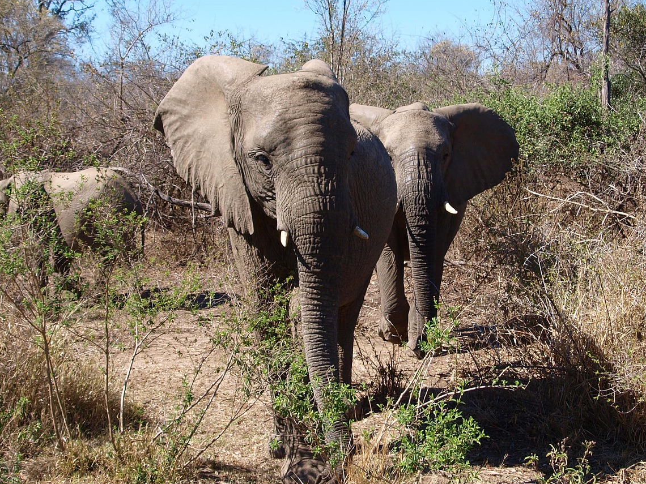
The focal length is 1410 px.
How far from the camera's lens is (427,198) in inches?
518

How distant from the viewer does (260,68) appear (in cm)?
892

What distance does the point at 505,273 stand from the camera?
11.9 m

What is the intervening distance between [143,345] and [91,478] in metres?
0.90

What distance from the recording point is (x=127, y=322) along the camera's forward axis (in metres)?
8.06

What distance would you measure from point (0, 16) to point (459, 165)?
20.1m

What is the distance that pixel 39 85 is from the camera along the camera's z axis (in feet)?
78.6

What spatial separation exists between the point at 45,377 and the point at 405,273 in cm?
993

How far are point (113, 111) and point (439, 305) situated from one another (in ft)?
42.9

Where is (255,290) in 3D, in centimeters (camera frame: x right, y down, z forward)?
(-41, 29, 853)

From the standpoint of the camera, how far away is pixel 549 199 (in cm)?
1490

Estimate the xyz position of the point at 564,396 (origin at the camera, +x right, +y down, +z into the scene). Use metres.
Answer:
(1.60, 1.03, 9.38)

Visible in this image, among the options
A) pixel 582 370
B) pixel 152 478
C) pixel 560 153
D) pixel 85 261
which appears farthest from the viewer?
pixel 560 153

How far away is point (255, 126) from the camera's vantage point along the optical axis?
810 cm

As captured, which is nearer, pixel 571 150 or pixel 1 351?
pixel 1 351

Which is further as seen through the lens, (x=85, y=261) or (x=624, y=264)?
(x=85, y=261)

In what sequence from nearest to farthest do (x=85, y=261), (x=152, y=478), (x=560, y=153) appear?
(x=152, y=478) → (x=85, y=261) → (x=560, y=153)

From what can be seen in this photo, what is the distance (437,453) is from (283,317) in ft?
6.90

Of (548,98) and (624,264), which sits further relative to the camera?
(548,98)

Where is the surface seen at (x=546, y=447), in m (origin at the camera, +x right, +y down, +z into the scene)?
(1.44, 1.33, 9.13)

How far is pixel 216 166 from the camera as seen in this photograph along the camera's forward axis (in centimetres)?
889

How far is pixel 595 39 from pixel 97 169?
1085 inches

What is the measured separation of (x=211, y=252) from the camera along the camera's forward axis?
669 inches
